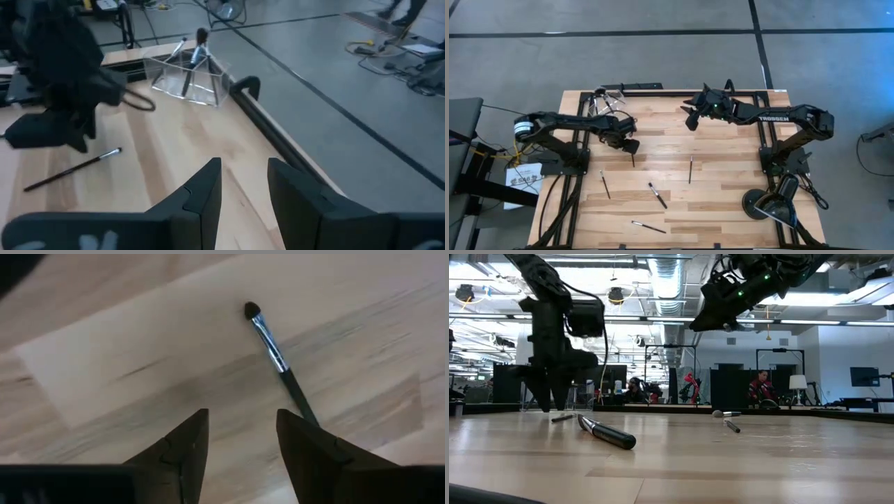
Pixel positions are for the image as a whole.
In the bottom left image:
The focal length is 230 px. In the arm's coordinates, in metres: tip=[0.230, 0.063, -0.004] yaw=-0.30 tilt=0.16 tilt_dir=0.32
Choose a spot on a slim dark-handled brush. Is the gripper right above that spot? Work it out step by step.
Slim dark-handled brush: at (274, 357)
Going straight down, the gripper lands at: (240, 412)
Error right in the picture ≈ 0.015 m
Error up in the picture ≈ 0.030 m
Picture right, in the arm's axes = (cos(yaw), sin(yaw)) = (cos(-0.30), sin(-0.30)) = (0.955, -0.296)
Picture up, in the arm's axes = (-sin(yaw), cos(yaw)) = (0.296, 0.955)
Move = error right × picture right + error up × picture up = 0.015 × (0.955, -0.296) + 0.030 × (0.296, 0.955) = (0.023, 0.024) m
Goal = tip + move = (0.230, 0.063) + (0.023, 0.024) = (0.253, 0.087) m
Length of the move = √(0.023² + 0.024²) = 0.033 m
Lined up (within 0.02 m)? 0.033 ≥ 0.02, so no
